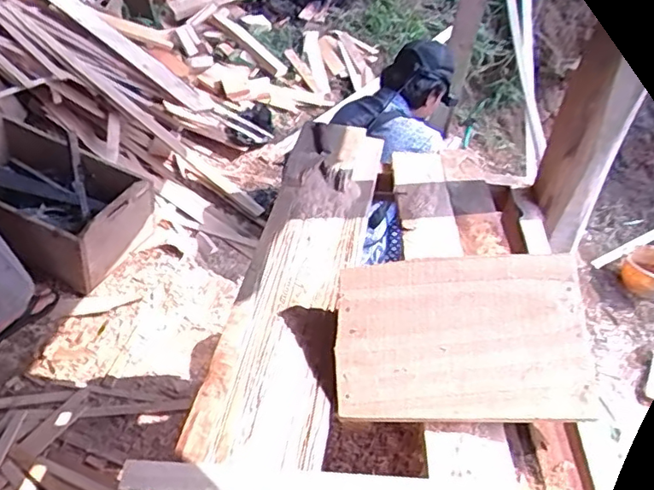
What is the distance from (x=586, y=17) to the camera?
76.73 inches

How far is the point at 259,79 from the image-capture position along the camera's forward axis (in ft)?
7.592

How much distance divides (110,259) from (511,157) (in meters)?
1.542

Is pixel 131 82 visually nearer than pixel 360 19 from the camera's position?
Yes

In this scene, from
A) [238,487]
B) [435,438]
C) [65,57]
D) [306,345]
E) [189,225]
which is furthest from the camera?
[65,57]

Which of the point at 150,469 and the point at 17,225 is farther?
the point at 17,225

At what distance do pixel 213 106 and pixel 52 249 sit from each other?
0.928 metres

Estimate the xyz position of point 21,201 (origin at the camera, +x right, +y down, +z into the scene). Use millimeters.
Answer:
(-855, -123, 1654)

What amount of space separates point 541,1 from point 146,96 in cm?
147.1

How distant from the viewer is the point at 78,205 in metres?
1.669

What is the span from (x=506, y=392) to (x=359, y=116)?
1115mm

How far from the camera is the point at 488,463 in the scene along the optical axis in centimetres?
63.6

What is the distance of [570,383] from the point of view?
64.4 centimetres

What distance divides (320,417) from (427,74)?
1.108 m

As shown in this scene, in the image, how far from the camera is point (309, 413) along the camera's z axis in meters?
0.670

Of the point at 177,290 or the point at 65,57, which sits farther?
the point at 65,57

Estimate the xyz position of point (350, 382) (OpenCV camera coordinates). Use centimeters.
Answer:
(2.7, 15.9, 68.4)

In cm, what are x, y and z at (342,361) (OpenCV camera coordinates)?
(1.9, 13.8, 69.8)

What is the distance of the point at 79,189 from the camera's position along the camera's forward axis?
1.752m

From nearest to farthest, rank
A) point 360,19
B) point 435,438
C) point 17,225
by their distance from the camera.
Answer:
point 435,438 < point 17,225 < point 360,19

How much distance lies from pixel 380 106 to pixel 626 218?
1354 millimetres

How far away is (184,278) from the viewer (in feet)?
5.701

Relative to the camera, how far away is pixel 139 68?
2.239m
